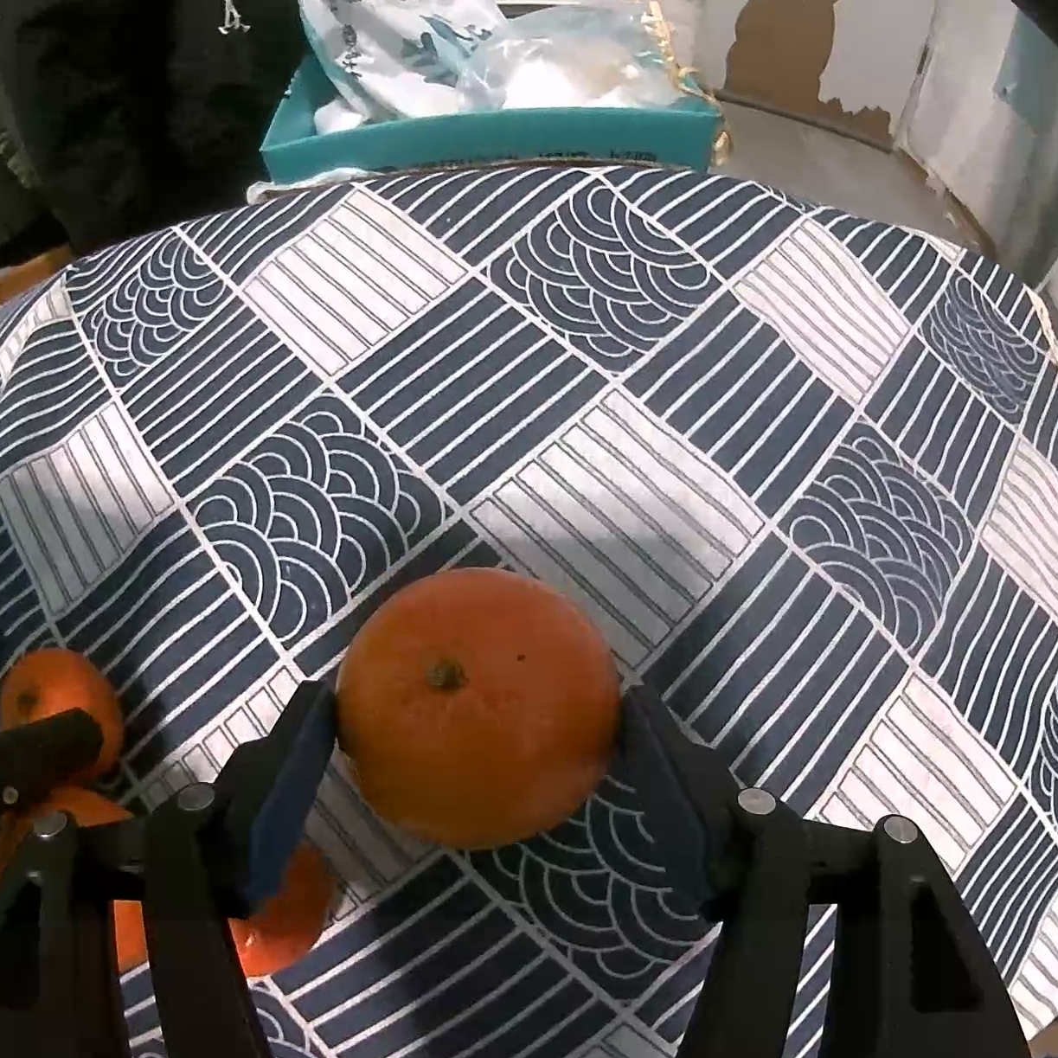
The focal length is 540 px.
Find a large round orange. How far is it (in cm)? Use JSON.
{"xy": [477, 689], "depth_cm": 9.7}
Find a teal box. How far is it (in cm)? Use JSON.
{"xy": [678, 134], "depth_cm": 28.2}
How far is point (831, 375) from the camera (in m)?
0.171
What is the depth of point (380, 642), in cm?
10.8
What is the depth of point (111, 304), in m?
0.204
